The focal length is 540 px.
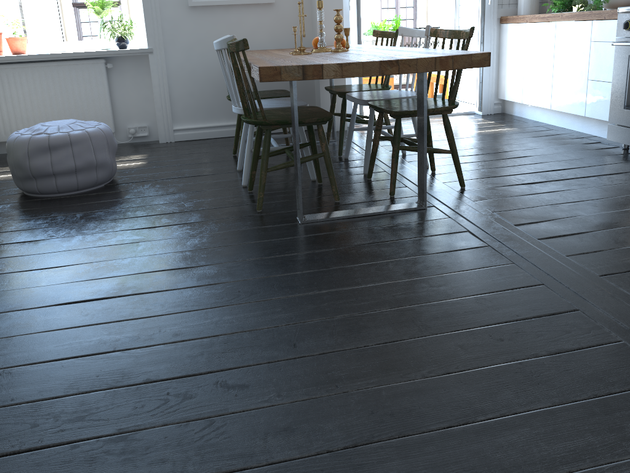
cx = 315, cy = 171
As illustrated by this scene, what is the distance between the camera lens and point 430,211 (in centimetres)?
254

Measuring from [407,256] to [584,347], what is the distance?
73 centimetres

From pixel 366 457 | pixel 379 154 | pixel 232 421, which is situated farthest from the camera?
pixel 379 154

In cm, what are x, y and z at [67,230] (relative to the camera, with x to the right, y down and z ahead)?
(-116, 27, 254)

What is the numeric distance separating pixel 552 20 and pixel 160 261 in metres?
3.53

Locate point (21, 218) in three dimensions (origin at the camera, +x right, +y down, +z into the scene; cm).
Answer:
(-148, 24, 273)

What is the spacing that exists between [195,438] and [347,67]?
4.96ft

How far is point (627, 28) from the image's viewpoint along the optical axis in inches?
128

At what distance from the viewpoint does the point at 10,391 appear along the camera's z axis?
4.51 feet

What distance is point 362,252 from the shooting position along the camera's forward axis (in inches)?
83.5

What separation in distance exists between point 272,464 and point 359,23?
391cm

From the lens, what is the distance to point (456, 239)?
2.20 metres

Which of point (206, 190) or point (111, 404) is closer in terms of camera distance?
point (111, 404)

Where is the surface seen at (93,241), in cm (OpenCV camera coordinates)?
(-97, 30, 238)

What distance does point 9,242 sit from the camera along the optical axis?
242 centimetres

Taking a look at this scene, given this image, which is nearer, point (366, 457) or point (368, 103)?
point (366, 457)

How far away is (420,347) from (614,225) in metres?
1.26

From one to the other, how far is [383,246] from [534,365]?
0.87 metres

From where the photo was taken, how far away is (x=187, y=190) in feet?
10.1

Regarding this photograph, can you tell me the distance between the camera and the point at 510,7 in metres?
4.88

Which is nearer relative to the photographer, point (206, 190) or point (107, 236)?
point (107, 236)

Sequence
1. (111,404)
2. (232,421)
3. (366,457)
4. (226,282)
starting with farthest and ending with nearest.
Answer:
(226,282), (111,404), (232,421), (366,457)

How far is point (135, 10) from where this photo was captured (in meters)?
4.68
